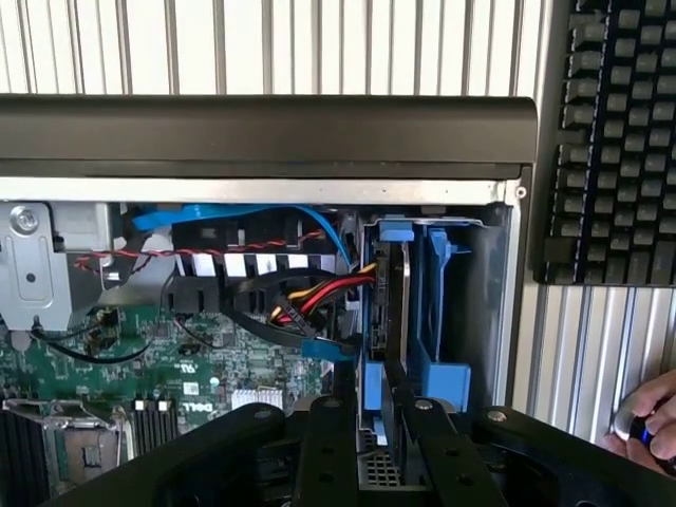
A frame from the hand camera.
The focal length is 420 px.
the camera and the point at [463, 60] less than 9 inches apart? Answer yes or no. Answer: No.
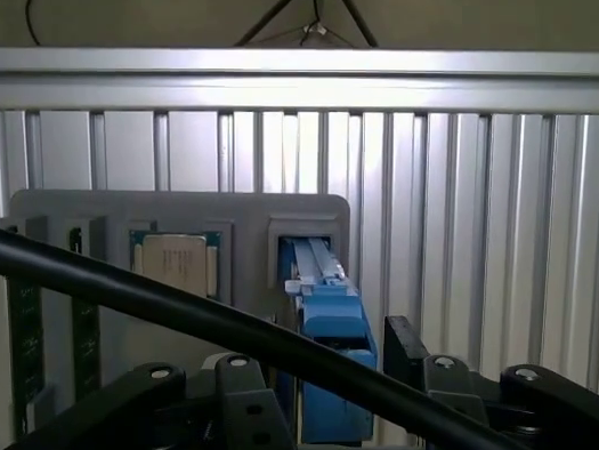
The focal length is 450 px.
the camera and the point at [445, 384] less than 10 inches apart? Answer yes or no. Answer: Yes.
